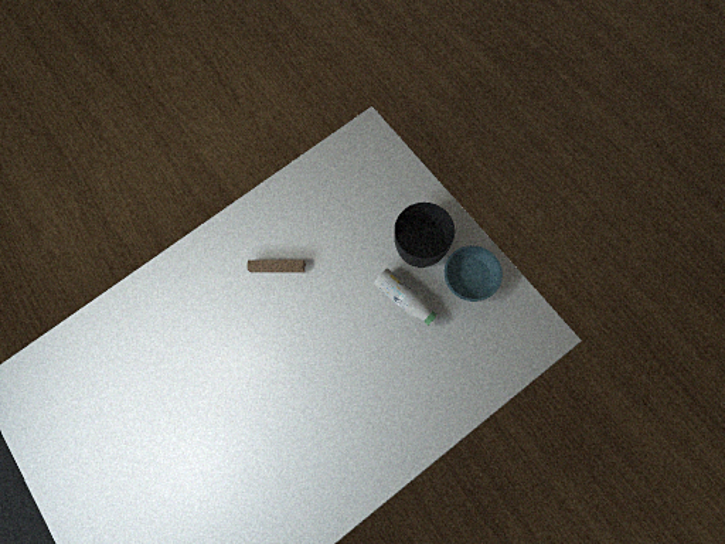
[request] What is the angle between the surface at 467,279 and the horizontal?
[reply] 0°
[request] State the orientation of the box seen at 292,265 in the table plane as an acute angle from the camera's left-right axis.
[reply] 1°
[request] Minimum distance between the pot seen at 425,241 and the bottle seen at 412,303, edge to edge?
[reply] 0.037 m
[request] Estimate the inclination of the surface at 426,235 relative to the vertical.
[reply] 90°
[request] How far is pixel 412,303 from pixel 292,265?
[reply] 0.273 m
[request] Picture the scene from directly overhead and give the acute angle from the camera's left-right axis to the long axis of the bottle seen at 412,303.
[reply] 41°
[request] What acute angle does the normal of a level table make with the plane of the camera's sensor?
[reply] 75°
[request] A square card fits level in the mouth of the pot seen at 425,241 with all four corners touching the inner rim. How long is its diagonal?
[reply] 0.119 m
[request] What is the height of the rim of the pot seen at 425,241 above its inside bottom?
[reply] 0.087 m
